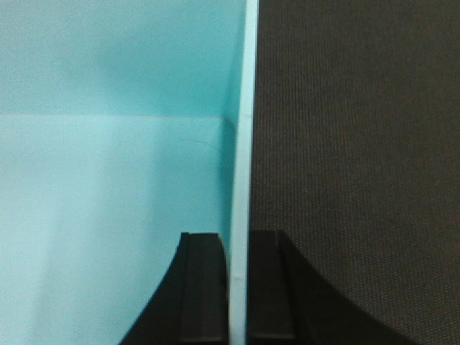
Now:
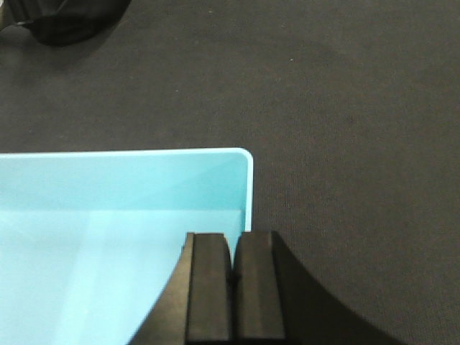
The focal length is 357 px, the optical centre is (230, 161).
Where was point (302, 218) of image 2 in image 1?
[339, 128]
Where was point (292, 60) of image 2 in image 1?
out of view
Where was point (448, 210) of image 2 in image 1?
out of view
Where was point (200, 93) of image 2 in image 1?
out of view
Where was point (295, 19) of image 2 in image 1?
out of view
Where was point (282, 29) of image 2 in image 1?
out of view
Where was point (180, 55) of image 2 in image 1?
out of view
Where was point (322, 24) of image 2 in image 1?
out of view
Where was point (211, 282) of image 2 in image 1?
moved
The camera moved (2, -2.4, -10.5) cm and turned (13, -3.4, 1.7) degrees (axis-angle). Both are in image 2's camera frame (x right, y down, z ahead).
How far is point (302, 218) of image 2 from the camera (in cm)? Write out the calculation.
Match in image 1: (339, 128)
Lens distortion: small
Corrected for the turn = (339, 128) rotated by (-13, 3.4, -1.7) degrees = (363, 206)
Parallax in x = 363 - 302 = 61 px
Pixels from centre = 363 - 230 = 133 px
Depth = (focal length * move right - pixels from centre * move ahead) / parallax = (357 * 2 - 133 * (-10.5)) / 61 = (714 - (-1396.5)) / 61 = 2110.5 / 61 = 34.6 cm
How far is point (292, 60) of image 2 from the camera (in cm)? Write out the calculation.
Match in image 1: out of view, so can't triangulate
Depth ≈ 46.2 cm
